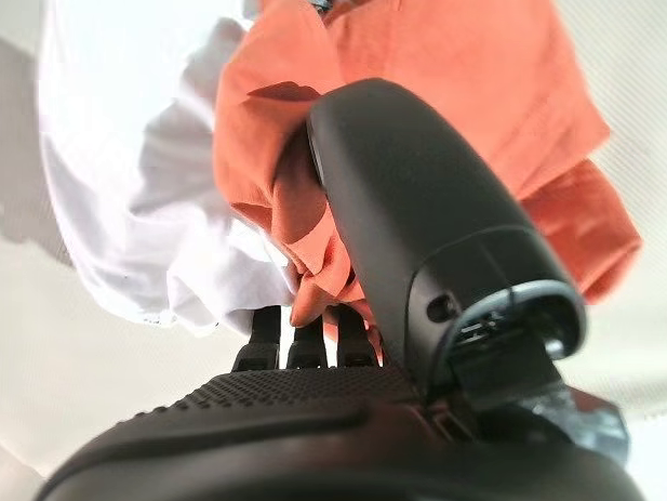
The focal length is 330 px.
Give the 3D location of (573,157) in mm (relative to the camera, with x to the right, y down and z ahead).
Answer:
(109, -42, 152)

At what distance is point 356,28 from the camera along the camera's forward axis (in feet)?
0.424

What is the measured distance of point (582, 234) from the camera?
0.152m

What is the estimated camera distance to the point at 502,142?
0.486ft

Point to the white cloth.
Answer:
(127, 188)

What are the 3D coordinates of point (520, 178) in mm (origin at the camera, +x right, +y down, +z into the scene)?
(85, -33, 153)

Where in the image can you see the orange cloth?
[310,222]

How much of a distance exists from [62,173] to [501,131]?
0.680 feet

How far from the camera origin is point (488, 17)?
13.1 centimetres

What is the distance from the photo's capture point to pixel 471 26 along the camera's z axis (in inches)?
5.14

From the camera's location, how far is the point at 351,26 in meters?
0.129

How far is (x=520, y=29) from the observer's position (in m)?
0.134

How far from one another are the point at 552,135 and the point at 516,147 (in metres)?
0.017

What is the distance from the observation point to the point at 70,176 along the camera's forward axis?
0.160m
